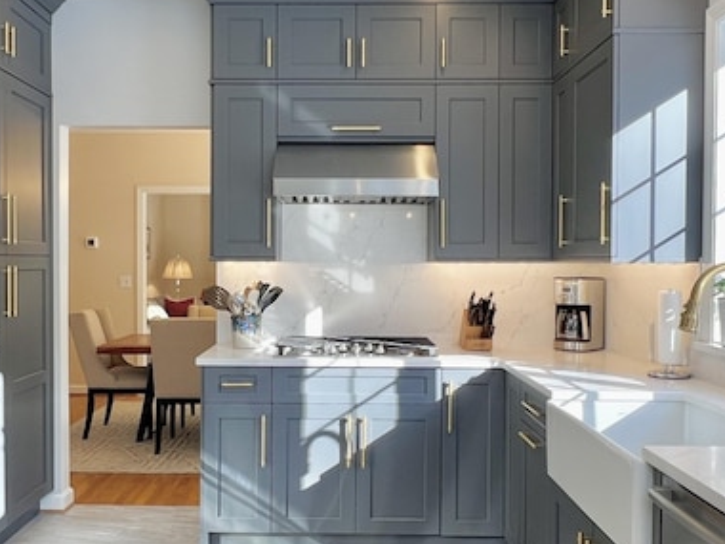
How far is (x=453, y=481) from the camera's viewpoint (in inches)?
132

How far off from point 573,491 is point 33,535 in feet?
8.71

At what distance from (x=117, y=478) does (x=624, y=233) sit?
10.7 ft

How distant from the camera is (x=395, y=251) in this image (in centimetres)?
389

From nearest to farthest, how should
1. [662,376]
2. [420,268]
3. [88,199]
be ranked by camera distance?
[662,376] < [420,268] < [88,199]

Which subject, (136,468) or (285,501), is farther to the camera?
(136,468)

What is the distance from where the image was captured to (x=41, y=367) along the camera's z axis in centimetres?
363

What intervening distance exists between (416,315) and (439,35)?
1.43 metres

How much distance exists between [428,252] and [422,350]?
0.57 meters

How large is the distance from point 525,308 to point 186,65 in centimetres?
222

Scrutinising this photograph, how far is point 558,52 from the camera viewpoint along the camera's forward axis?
3608 mm

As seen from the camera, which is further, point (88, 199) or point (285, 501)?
point (88, 199)

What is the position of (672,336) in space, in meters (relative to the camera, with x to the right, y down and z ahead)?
(1.17, 0.25, 2.87)

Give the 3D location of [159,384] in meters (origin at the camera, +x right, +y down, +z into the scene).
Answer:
(-1.43, 0.79, 5.05)

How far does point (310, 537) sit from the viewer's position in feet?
11.0

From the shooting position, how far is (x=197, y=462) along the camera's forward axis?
4872mm

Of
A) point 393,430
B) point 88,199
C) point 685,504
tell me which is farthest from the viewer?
point 88,199

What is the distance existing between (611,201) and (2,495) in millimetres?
2730

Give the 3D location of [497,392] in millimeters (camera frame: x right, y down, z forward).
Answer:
(600, 543, 3348)

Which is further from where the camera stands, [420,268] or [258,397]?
[420,268]

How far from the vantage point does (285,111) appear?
11.7ft

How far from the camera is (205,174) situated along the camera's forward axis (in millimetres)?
7532

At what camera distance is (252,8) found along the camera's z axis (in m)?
3.55
